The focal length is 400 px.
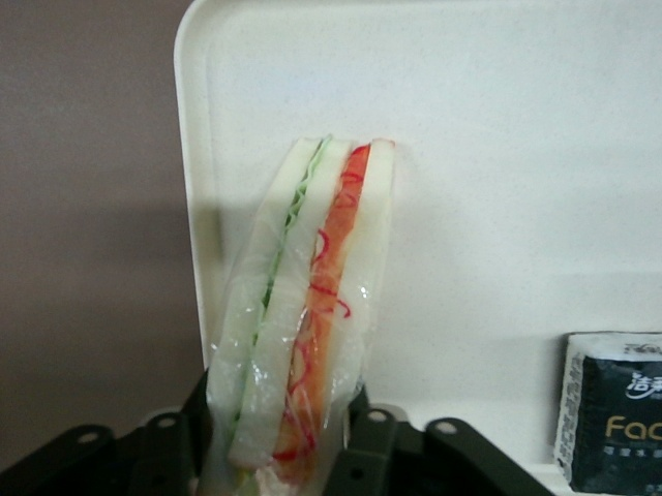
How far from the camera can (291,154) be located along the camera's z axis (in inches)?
7.50

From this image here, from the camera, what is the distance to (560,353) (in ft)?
0.683

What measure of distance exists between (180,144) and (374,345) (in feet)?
0.479

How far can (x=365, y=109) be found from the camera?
7.51 inches

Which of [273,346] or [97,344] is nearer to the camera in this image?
[273,346]

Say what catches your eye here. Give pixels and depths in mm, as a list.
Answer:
- cream tray (497,155): 190 mm
- sandwich (305,311): 134 mm
- black packet (610,414): 182 mm

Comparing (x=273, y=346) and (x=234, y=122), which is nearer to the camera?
(x=273, y=346)

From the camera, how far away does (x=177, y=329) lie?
0.228 m

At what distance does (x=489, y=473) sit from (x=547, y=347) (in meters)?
0.141

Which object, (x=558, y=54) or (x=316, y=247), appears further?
(x=558, y=54)

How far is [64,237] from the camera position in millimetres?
222

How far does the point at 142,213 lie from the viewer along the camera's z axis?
214 mm

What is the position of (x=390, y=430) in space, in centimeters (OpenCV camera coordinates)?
(1.6, 4.9, 11.1)

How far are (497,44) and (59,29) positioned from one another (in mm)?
210

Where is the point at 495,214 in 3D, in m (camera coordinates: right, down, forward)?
(0.079, -0.019, 0.196)

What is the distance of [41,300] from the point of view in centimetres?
23.2

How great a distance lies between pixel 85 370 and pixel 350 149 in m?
0.204

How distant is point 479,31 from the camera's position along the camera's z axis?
18.0 centimetres
